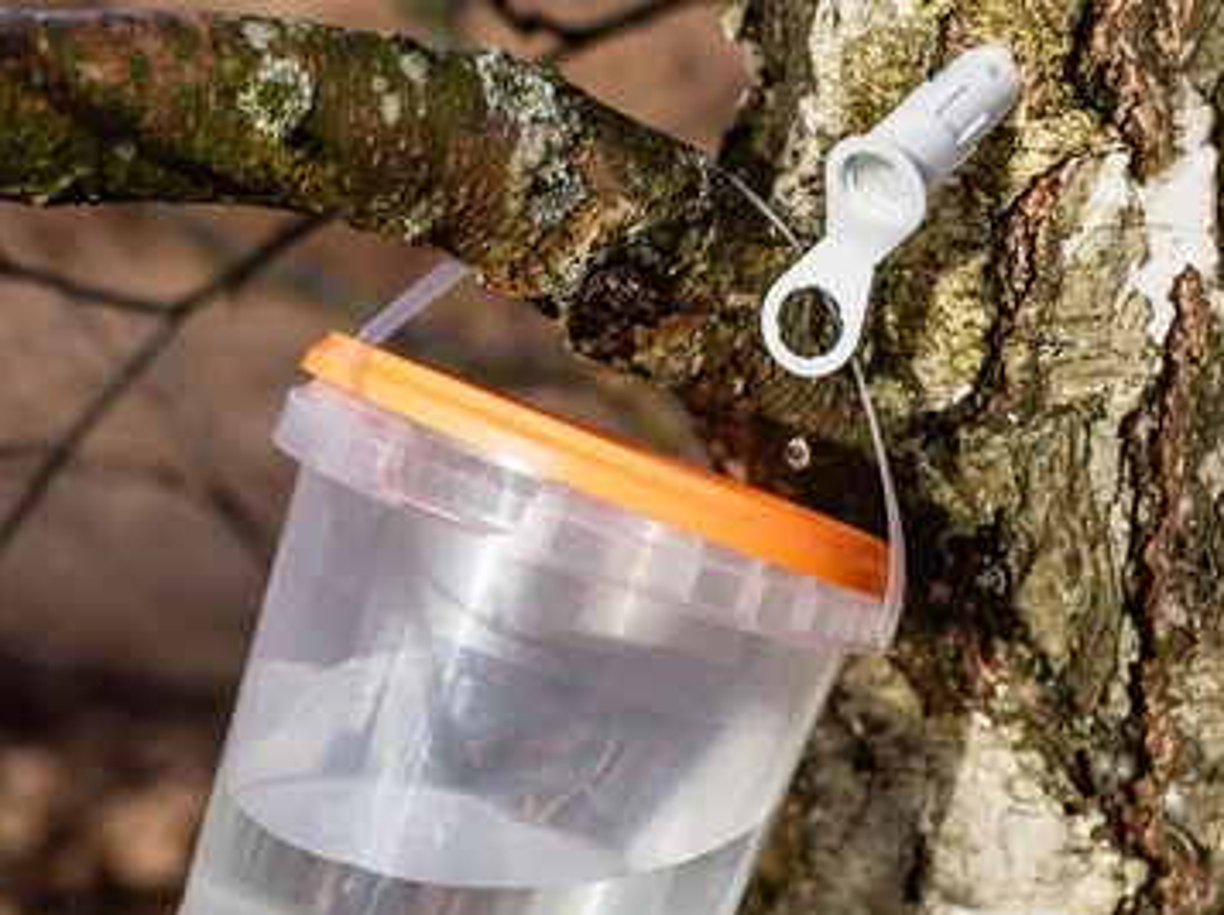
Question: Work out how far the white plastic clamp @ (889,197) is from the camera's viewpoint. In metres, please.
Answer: Around 0.692 m.

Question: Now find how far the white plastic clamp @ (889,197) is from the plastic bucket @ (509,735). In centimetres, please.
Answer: 13.9 cm

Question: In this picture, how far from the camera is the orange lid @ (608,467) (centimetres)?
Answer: 66.3 cm.

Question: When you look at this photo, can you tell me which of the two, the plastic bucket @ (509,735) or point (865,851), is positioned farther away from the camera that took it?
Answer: It's point (865,851).

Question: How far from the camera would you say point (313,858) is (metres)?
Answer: The camera is 0.719 m from point (313,858).

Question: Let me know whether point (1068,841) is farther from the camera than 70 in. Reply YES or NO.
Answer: NO

